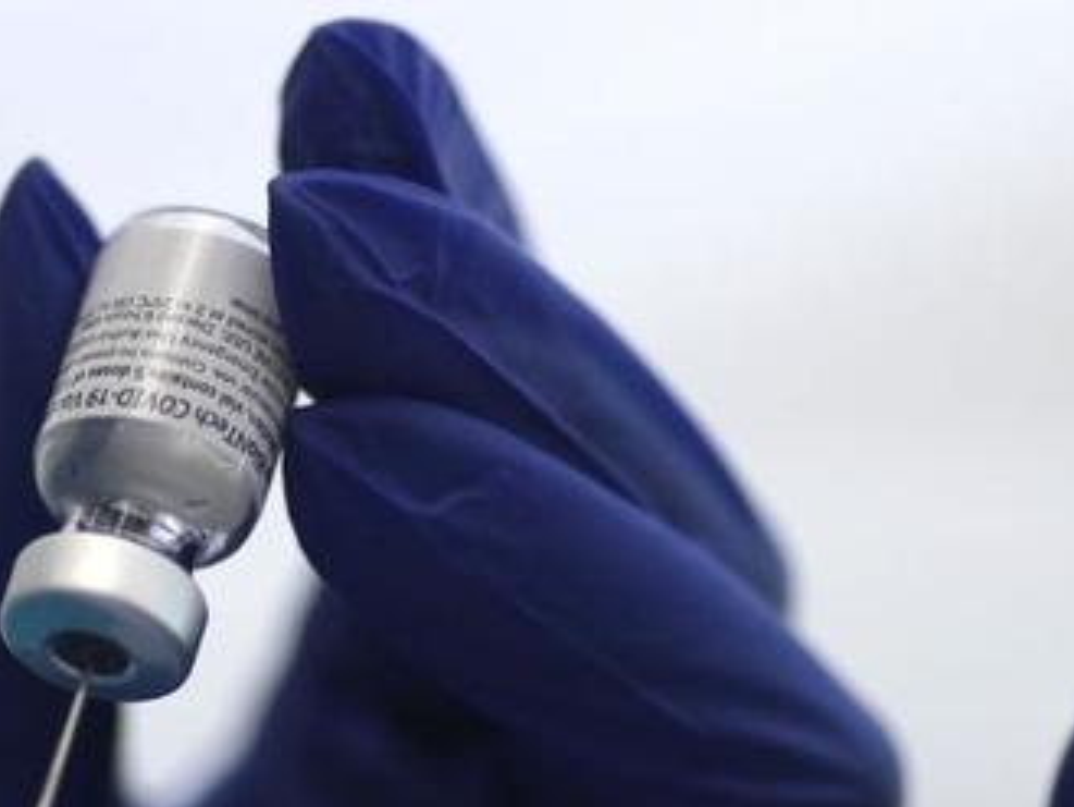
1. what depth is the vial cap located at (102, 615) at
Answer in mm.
203 millimeters
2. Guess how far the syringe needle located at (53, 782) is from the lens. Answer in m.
0.21 meters
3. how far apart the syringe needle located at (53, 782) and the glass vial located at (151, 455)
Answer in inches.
1 inch
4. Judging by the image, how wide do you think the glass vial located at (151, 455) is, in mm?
16 millimeters
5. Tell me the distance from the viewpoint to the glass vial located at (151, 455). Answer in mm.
206 millimeters
